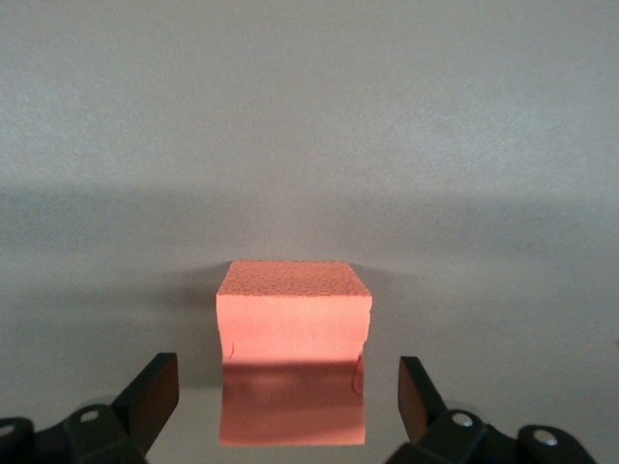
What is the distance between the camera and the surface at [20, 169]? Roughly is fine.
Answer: 18 centimeters.
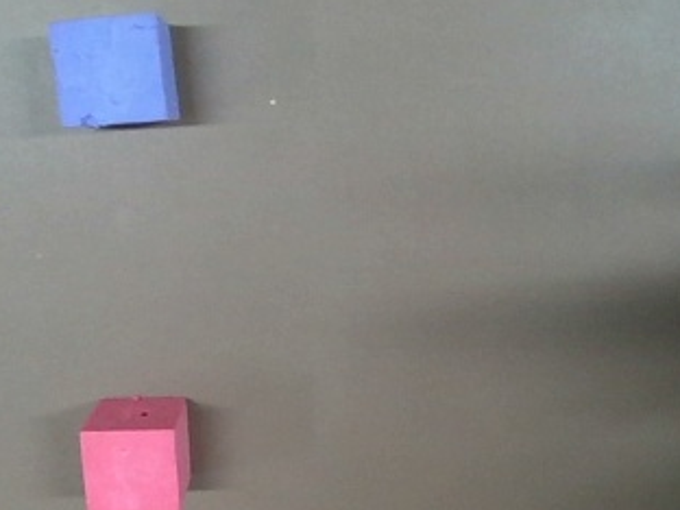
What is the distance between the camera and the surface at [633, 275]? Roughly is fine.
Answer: 58 centimeters.
